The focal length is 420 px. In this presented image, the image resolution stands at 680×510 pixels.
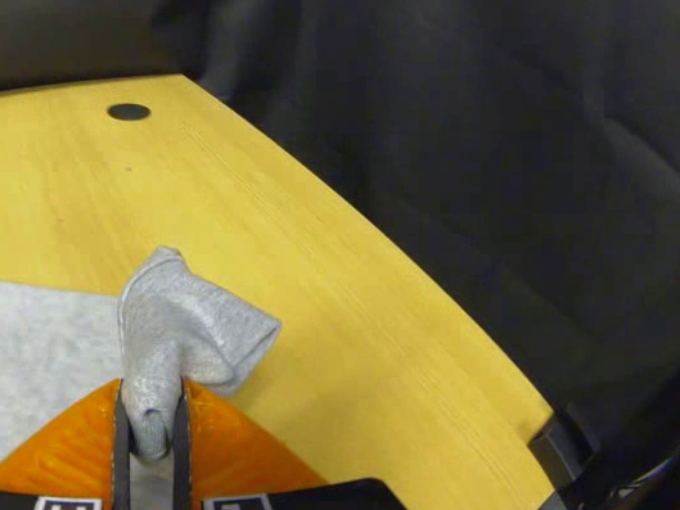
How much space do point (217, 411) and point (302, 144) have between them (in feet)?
3.023

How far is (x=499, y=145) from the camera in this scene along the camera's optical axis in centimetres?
71.4

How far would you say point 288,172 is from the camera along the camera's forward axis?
45.1cm

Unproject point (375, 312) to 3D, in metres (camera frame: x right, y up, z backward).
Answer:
(0.030, -0.050, -0.320)

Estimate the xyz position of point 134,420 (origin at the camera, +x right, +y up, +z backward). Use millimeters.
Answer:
(-55, -59, -104)

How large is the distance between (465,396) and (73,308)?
0.283 m

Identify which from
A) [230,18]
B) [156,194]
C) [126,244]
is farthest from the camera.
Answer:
[230,18]

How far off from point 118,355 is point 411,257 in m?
0.766

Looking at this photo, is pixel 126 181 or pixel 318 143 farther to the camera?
pixel 318 143

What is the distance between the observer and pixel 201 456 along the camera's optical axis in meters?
0.091

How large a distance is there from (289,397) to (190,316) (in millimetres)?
105

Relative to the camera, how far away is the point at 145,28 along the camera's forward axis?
536 millimetres

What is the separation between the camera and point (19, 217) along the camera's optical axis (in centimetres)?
25.5

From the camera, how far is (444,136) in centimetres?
76.9

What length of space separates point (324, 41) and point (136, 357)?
0.886m

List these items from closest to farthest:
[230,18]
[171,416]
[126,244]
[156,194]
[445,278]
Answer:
[171,416], [126,244], [156,194], [230,18], [445,278]

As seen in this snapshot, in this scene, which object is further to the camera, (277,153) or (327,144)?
(327,144)

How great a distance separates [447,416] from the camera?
0.266 meters

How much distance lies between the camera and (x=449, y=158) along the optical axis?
0.783 m

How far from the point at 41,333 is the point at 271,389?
0.143 meters

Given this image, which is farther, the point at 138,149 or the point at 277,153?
the point at 277,153

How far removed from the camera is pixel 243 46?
73.7cm

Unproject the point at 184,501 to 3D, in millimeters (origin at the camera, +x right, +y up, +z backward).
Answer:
(-26, -63, -73)
